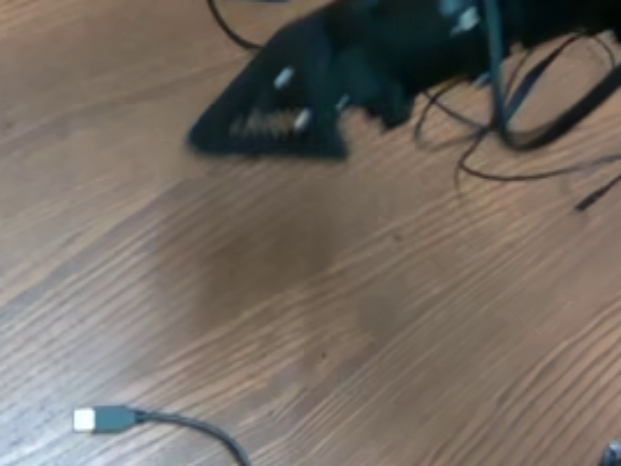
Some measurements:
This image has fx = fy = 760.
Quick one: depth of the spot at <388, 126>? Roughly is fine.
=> 37 cm
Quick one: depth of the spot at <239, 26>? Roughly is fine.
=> 72 cm
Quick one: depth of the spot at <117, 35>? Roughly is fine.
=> 67 cm
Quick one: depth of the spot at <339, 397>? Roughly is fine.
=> 58 cm
